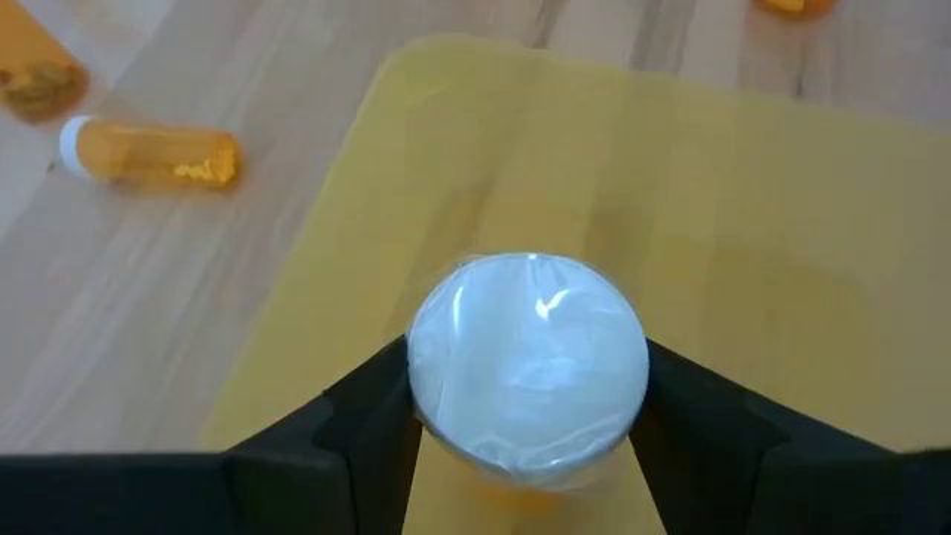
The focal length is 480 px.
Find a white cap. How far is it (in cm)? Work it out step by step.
Location: (529, 364)
Edges: (424, 304), (632, 420)
Apparent span = √((632 − 424)² + (420 − 304)²) = 238 px
Physical span ≈ 4.3 cm
Depth = focal length × physical span / apparent span = 480 × 4.3 / 238 = 8.7 cm
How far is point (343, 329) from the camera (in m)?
0.180
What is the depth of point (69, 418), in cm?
17.3
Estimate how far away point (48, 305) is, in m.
0.189
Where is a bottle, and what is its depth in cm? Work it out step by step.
Location: (134, 153)
Edges: (145, 184), (152, 123)
Apparent span = √((152 − 145)² + (184 − 123)²) = 61 px
Physical span ≈ 2.6 cm
Depth = focal length × physical span / apparent span = 480 × 2.6 / 61 = 20.5 cm
